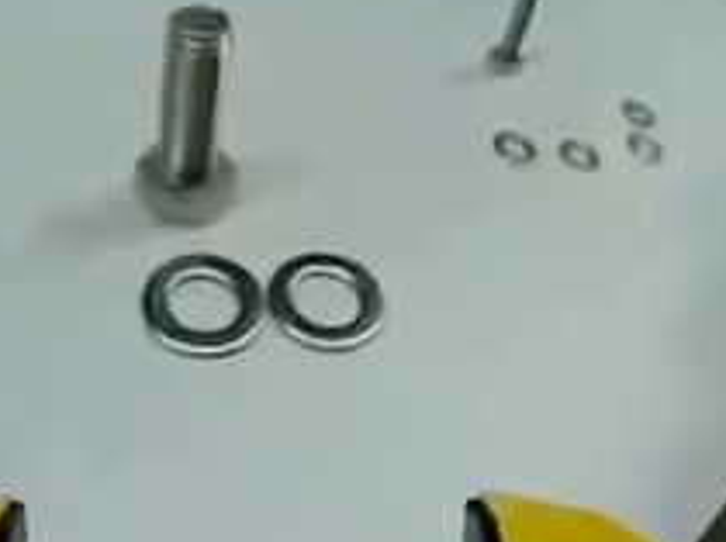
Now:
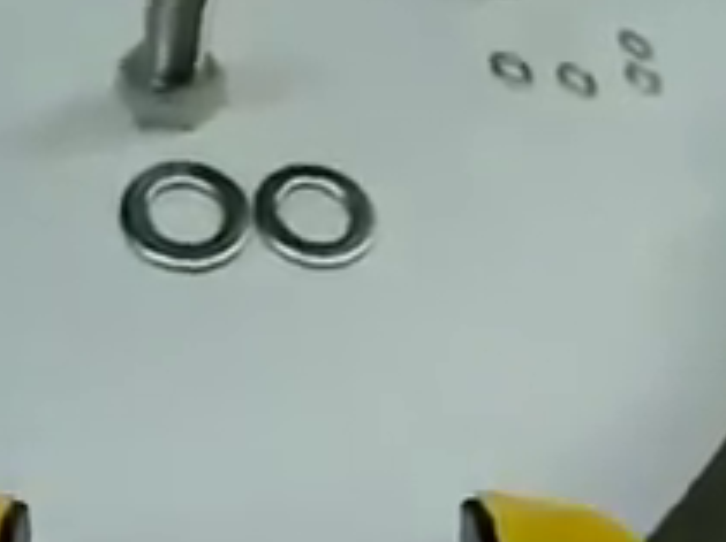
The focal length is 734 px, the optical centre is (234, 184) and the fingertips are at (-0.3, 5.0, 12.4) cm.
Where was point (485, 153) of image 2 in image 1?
[490, 233]
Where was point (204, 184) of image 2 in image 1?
[220, 275]
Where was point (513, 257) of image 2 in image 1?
[518, 331]
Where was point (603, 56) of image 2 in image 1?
[605, 129]
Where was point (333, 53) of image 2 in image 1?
[341, 144]
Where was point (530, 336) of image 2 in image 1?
[535, 406]
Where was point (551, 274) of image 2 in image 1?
[555, 346]
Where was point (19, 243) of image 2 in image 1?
[43, 334]
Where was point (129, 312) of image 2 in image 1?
[147, 398]
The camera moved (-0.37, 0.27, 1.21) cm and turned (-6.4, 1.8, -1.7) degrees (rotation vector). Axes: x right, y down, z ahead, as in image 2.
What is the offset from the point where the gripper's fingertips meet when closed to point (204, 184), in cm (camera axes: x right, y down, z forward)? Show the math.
Match in image 1: (220, 275)
Lens distortion: small
Corrected for the turn = (220, 275) rotated by (6.4, -1.8, 1.7) degrees = (196, 192)
Disparity in x = 196 - 204 = -8 px, too small to triangulate
Estimated depth ~ 21.3 cm
Right of the camera = (x - centre x) * depth / focal length = (204 - 234) * 21.3 / 734 = -0.9 cm
Down from the camera = (y - centre y) * depth / focal length = (184 - 184) * 21.3 / 734 = 0.0 cm
From the fingertips = (right, down, depth) - fingertips = (-0.9, 0.0, 21.3) - (-0.3, 5.0, 12.4) = (-0.6, -5.0, 8.9) cm
Would closing now pinch that exact spot? no
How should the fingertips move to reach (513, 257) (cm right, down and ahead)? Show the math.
Match in image 1: (518, 331)
Lens distortion: too large to triangulate
Estimated depth ~ 21.5 cm
Right of the camera ~ 8.6 cm
Down from the camera ~ 2.3 cm
From the fingertips = (right, down, depth) - fingertips = (8.6, 2.3, 21.5) - (-0.3, 5.0, 12.4) = (8.9, -2.7, 9.1) cm
Would closing now pinch that exact spot? no
